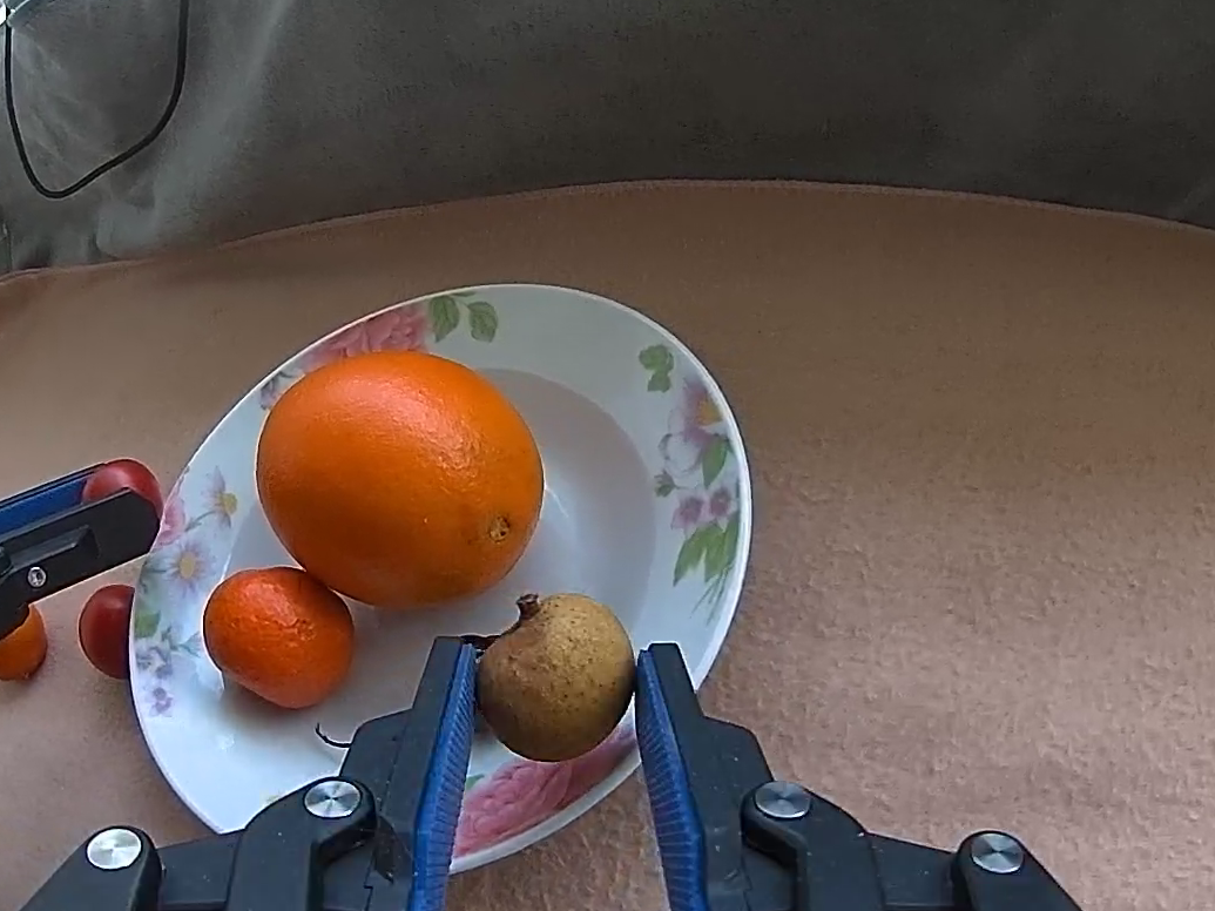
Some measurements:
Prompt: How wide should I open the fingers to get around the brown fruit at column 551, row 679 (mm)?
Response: 25 mm

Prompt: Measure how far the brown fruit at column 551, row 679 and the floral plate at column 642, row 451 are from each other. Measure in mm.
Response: 88 mm

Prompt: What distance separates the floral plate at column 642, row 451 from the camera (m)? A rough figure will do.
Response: 0.19 m

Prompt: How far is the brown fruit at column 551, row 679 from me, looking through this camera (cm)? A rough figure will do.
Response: 11 cm

